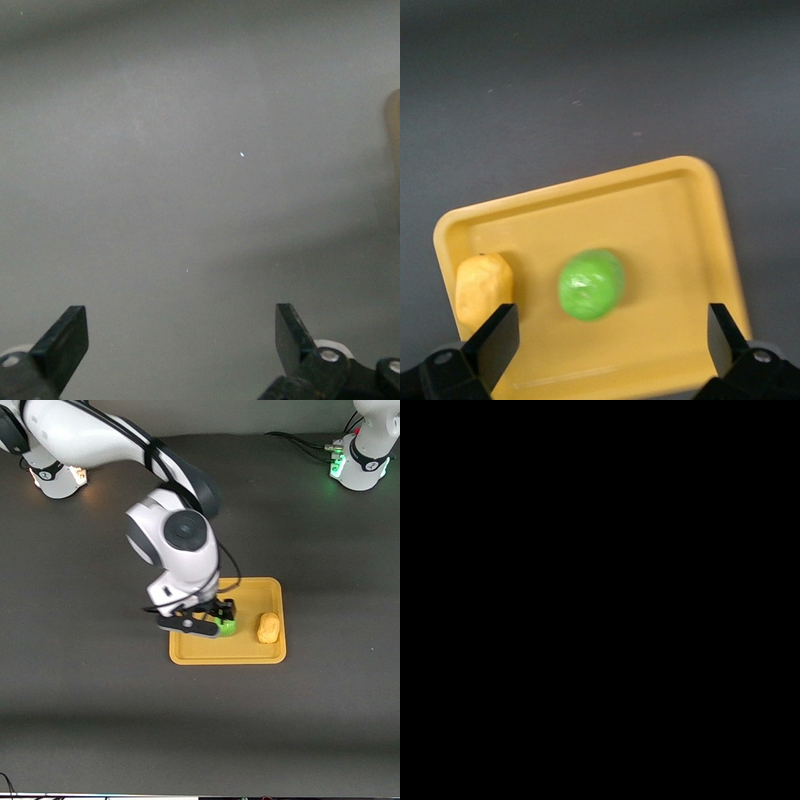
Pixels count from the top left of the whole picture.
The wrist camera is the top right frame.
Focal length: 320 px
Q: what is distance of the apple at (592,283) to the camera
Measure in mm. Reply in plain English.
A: The camera sees the apple at (592,283) at a depth of 329mm.
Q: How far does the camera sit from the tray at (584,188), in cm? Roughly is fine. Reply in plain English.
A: From where the picture was taken, the tray at (584,188) is about 37cm away.
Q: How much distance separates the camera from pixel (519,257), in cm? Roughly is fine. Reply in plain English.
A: From the lens, pixel (519,257) is about 41cm away.
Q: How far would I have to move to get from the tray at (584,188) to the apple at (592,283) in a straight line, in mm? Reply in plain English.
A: The distance from the tray at (584,188) to the apple at (592,283) is 105mm.
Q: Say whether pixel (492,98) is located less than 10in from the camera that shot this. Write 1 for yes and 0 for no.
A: 0
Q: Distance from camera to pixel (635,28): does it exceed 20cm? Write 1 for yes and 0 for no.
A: 1
